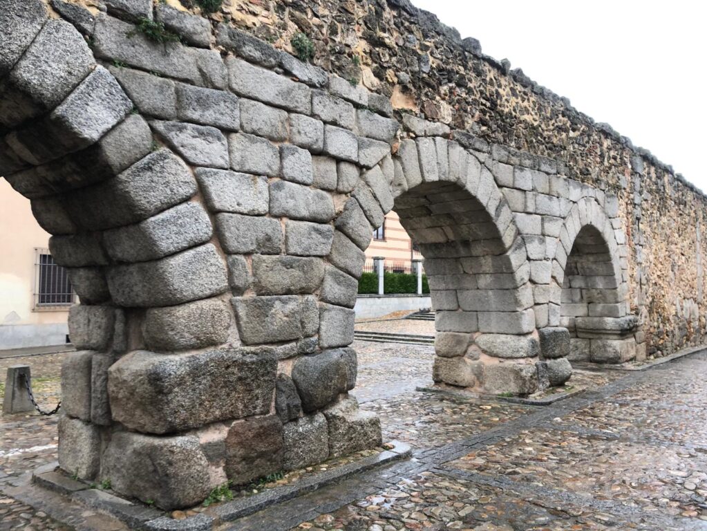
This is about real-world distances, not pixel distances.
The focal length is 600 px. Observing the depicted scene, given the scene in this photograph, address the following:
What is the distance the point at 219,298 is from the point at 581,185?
20.8 feet

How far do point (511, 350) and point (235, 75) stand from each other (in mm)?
4413

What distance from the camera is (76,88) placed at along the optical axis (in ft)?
10.2

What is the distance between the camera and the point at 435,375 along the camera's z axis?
24.2 ft

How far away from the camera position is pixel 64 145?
3206 mm

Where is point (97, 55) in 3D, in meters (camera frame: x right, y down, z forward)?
(-1.39, -1.14, 3.27)

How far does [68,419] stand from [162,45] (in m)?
2.46

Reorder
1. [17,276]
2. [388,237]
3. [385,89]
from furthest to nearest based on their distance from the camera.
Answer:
[388,237] > [17,276] > [385,89]

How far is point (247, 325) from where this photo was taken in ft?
12.7

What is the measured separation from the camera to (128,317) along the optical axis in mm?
3784

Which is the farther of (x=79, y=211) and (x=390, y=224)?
(x=390, y=224)

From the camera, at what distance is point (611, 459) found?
464cm

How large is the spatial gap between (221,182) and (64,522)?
211 centimetres

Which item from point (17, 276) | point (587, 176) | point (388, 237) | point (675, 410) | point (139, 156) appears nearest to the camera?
point (139, 156)

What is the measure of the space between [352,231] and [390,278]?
16.1m

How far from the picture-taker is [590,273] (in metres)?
9.73

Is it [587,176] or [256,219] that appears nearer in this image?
[256,219]

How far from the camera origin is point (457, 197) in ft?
20.7

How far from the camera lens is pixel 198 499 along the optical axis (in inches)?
135

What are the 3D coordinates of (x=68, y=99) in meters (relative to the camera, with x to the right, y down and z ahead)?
(-1.45, -0.84, 3.07)

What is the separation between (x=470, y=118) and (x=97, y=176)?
4.12m

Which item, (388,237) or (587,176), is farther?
(388,237)

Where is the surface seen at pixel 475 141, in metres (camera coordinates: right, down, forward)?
(1.27, -1.29, 6.30)
